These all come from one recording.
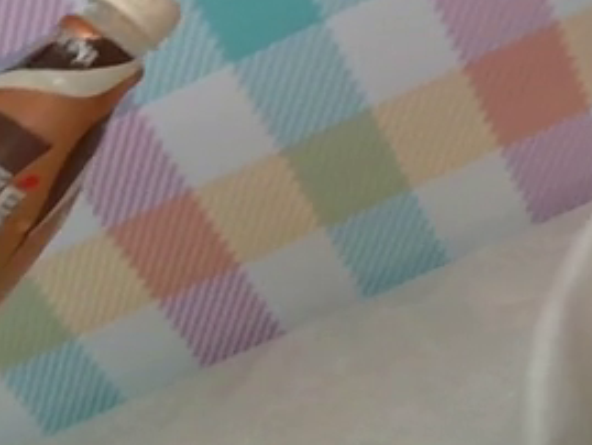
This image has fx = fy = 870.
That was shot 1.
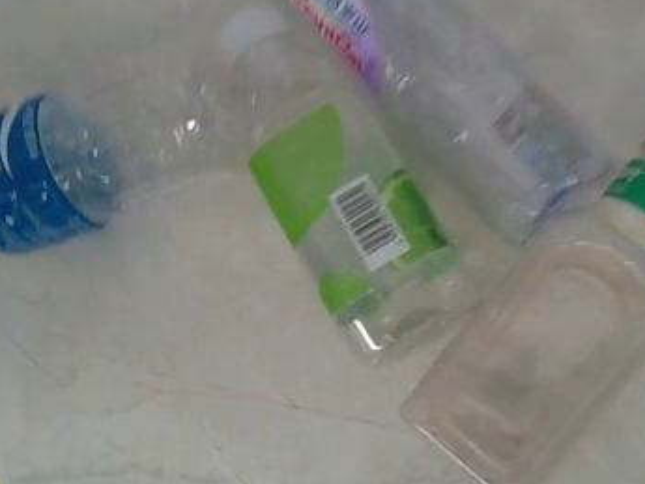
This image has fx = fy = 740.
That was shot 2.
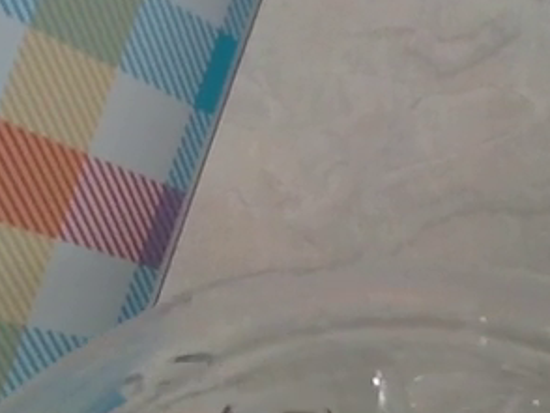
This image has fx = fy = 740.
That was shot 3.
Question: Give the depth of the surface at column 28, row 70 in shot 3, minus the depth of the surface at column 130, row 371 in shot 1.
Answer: -173 millimeters

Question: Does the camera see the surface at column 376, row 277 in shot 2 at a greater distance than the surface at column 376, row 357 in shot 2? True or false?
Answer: False

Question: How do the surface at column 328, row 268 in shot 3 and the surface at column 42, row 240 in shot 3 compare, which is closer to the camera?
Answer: The surface at column 328, row 268 in shot 3

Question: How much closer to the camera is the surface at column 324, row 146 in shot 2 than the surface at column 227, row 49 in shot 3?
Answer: 536 millimeters

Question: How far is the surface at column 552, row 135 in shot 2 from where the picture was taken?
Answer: 302 millimeters

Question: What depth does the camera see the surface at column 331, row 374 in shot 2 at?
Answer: 325 millimeters

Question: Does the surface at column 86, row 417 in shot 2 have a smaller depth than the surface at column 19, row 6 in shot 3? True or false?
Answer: True

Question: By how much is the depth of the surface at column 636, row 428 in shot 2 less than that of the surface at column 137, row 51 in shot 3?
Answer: 471 millimeters

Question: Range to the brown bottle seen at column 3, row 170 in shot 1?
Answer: 317 millimeters

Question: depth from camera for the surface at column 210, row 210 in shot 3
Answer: 676 millimeters

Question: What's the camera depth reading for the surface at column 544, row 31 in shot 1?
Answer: 703 millimeters

